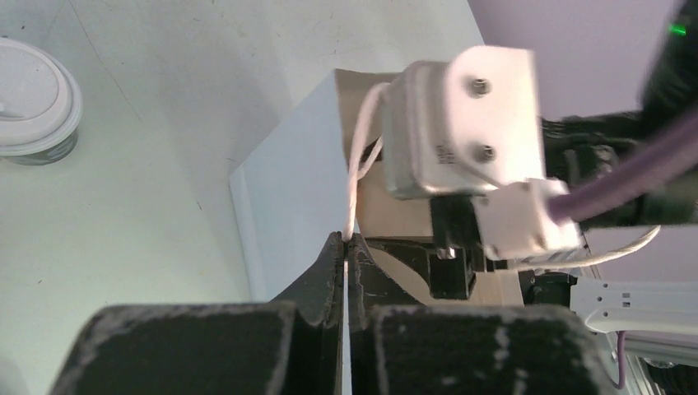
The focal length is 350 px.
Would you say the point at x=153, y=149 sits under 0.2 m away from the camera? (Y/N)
N
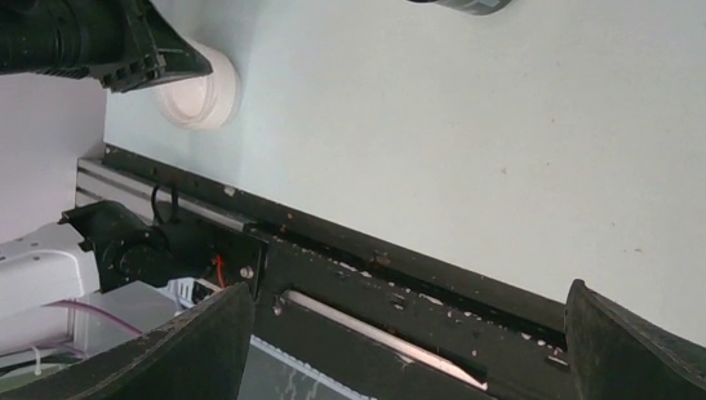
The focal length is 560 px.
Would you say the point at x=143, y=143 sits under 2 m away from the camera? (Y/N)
Y
